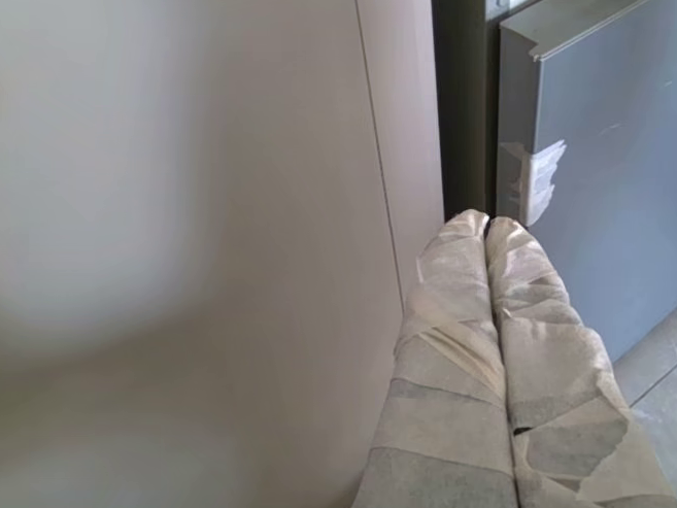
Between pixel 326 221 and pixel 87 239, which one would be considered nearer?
pixel 87 239

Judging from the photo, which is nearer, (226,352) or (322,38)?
(322,38)

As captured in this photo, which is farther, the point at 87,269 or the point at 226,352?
the point at 226,352

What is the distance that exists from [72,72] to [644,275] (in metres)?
0.83

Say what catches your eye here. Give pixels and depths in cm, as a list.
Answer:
- fridge [650, 165]: 73.0 cm

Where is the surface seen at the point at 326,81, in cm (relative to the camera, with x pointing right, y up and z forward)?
(-0.8, 12.6, 50.5)

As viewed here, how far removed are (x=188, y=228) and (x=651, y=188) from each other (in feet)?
1.79

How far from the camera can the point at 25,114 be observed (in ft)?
1.30

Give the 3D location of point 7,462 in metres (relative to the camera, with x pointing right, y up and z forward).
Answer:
(-0.253, -0.161, 0.555)

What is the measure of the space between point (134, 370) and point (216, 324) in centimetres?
7.5

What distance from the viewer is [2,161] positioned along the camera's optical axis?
406 mm

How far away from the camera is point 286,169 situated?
53.8cm

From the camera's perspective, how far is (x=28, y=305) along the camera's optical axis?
1.563ft

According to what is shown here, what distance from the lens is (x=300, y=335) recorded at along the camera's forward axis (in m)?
0.68

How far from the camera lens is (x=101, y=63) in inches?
15.87

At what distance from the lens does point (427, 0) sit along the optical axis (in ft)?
1.71

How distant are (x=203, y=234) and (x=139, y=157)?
8.9 cm

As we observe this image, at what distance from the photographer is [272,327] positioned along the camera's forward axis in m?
0.65
